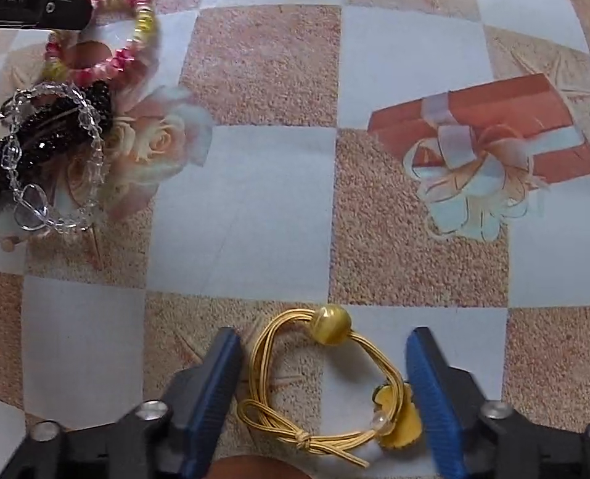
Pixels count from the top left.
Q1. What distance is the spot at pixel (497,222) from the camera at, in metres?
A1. The camera is 0.127 metres from the spot at pixel (497,222).

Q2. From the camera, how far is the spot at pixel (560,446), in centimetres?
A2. The depth is 6.0 centimetres.

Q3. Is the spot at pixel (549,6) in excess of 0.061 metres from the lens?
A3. Yes.

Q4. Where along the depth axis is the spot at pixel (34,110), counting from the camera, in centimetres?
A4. It's about 14.3 centimetres away.

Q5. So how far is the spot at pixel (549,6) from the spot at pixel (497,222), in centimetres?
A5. ~13.6 centimetres

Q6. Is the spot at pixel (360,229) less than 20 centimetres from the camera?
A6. Yes.

